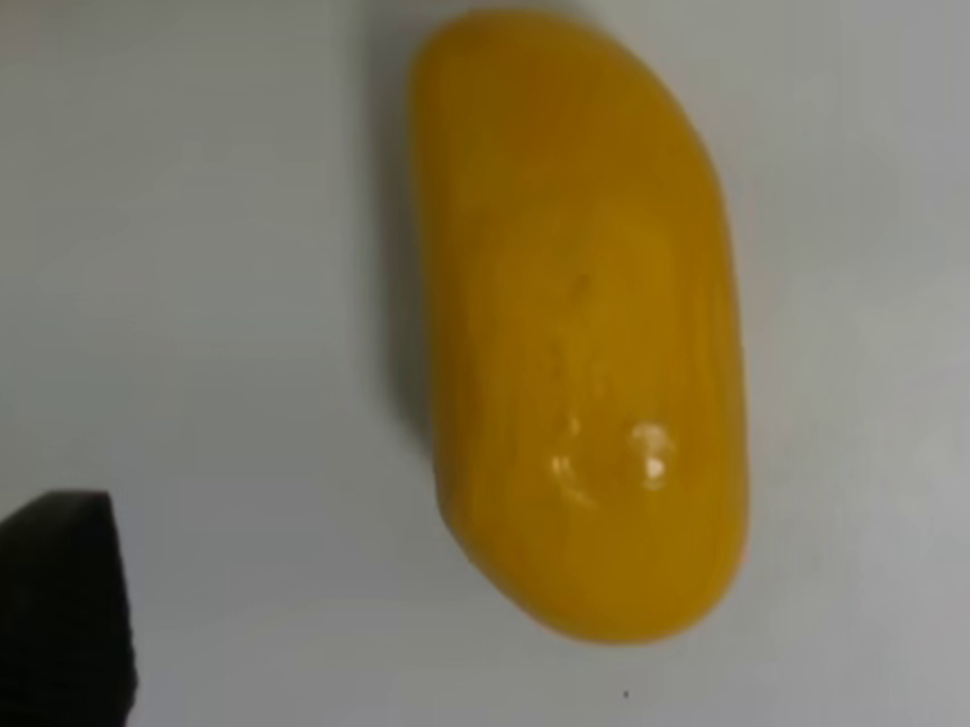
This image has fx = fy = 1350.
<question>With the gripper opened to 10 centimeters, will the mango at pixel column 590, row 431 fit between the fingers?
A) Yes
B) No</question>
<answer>A</answer>
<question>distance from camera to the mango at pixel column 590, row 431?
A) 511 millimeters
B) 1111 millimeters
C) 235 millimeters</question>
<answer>C</answer>
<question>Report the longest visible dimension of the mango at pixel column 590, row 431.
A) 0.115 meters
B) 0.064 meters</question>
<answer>A</answer>
